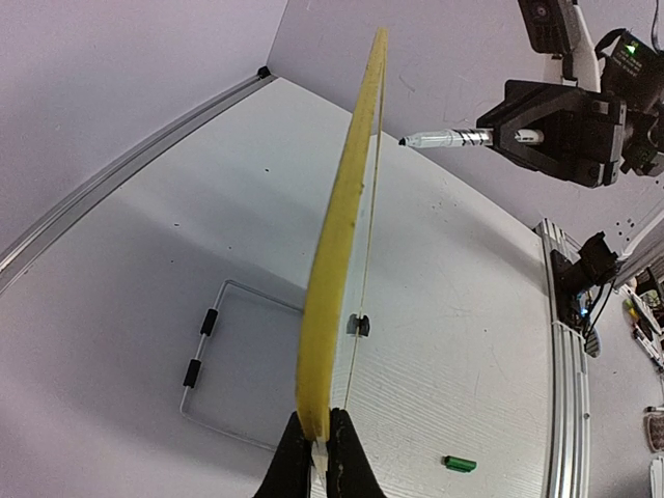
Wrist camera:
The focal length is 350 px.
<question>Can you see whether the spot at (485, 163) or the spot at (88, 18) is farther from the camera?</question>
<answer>the spot at (485, 163)</answer>
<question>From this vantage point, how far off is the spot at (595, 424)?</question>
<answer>427 millimeters</answer>
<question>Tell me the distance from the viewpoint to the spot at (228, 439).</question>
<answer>284 millimeters</answer>
